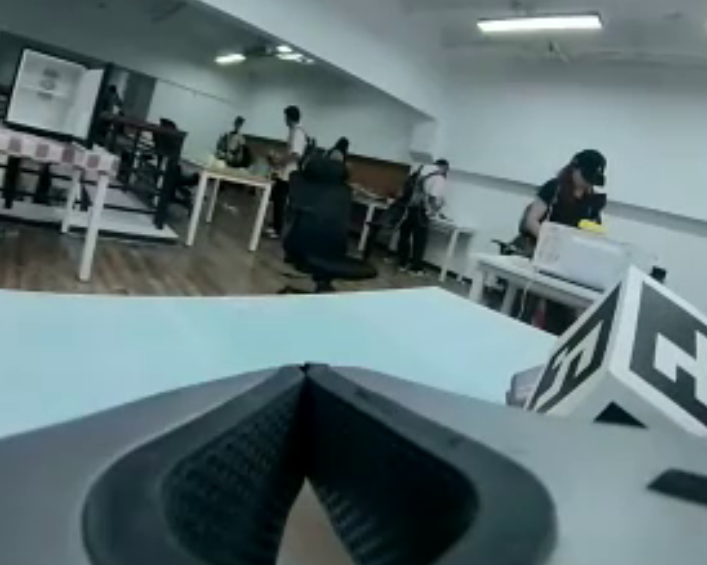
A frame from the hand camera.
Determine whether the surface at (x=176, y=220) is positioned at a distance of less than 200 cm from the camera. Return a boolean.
false
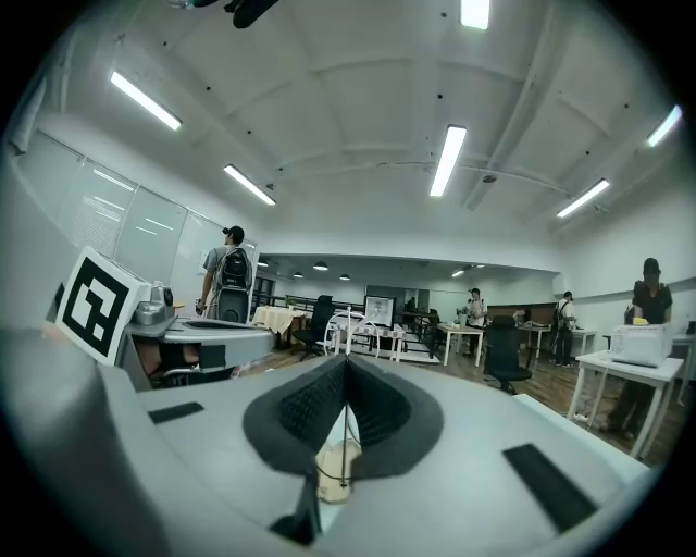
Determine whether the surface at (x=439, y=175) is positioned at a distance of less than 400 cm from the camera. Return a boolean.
true
